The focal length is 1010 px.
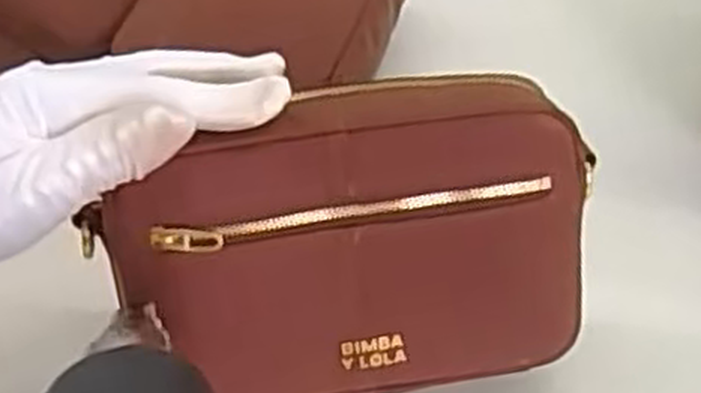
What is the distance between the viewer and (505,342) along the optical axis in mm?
426

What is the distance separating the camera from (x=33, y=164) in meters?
0.357

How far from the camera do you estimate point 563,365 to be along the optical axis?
0.457 m

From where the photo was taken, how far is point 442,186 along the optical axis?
15.58 inches

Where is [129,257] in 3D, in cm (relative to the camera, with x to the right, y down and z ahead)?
(-8.2, 2.3, 38.7)

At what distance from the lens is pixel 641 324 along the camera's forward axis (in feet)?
1.569

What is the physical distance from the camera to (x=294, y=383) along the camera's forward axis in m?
0.426

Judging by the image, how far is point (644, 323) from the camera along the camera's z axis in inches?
18.84

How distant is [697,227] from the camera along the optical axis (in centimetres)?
53.1

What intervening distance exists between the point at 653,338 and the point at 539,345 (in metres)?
0.078

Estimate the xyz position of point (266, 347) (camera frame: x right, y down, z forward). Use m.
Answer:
(-0.034, 0.062, 0.415)

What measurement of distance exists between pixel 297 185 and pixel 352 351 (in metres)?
0.078

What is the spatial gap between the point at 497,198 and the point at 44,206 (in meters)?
0.168

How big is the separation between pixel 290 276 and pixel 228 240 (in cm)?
2.9

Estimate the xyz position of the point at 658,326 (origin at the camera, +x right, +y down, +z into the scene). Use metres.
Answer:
(0.150, 0.063, 0.478)

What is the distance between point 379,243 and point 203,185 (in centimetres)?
7.2

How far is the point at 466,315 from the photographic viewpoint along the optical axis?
1.375ft

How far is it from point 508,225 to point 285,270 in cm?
9.0
